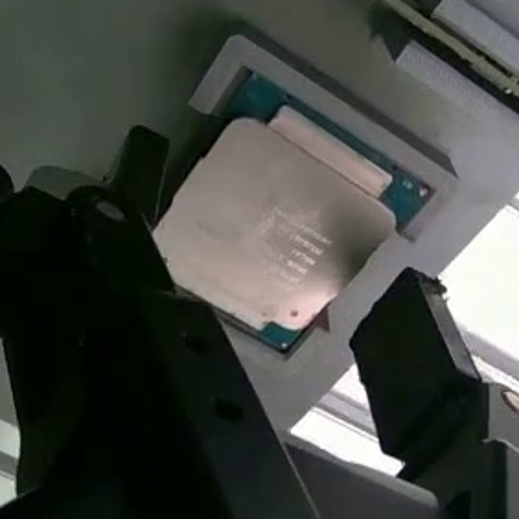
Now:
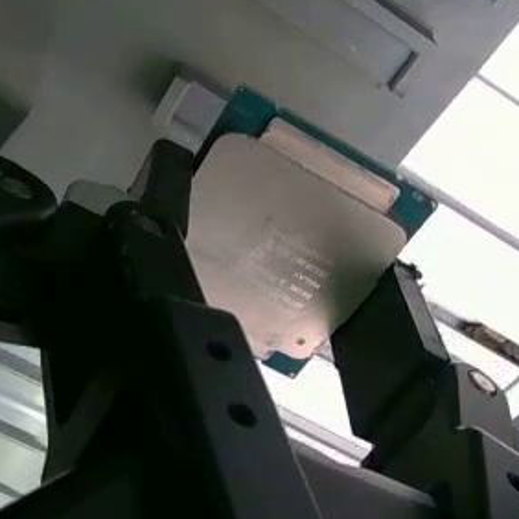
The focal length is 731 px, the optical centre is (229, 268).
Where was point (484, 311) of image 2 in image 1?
hidden
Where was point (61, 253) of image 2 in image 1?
on the gripper
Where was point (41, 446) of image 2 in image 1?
out of view
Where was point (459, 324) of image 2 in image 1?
hidden
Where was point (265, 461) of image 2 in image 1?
on the gripper
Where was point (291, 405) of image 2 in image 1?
out of view
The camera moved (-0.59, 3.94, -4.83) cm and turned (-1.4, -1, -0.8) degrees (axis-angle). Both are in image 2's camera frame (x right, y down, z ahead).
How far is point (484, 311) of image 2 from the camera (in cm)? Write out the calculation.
Same point in image 1: hidden, so can't triangulate
Depth ~ 27.1 cm
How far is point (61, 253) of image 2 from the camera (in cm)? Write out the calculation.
Same point in image 1: it moves with the camera, so can't triangulate
Depth ~ 10.7 cm
